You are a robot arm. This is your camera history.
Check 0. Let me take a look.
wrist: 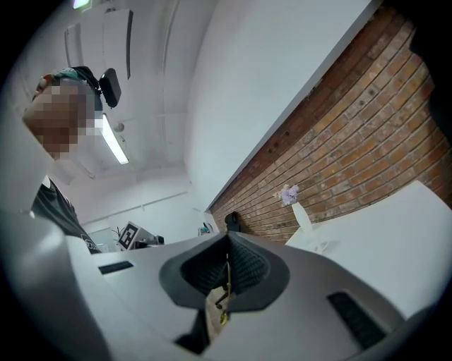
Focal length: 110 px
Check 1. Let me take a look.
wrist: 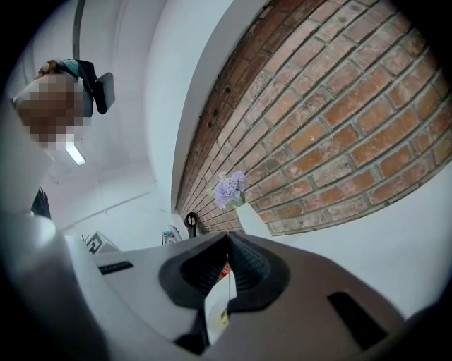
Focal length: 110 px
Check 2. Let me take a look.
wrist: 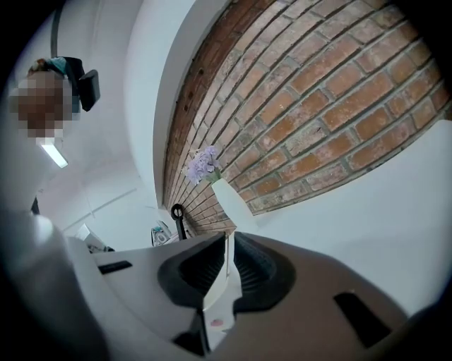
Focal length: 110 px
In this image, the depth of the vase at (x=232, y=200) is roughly 1.1 feet.
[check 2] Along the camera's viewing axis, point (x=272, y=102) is 0.8 feet out.
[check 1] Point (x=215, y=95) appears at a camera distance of 1.4 feet.
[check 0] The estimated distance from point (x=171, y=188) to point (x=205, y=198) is 4.3 feet.
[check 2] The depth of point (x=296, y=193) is 1.0 feet.
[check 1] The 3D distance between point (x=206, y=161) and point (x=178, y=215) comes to 7.1 feet.
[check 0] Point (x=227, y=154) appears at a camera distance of 3.6 feet.
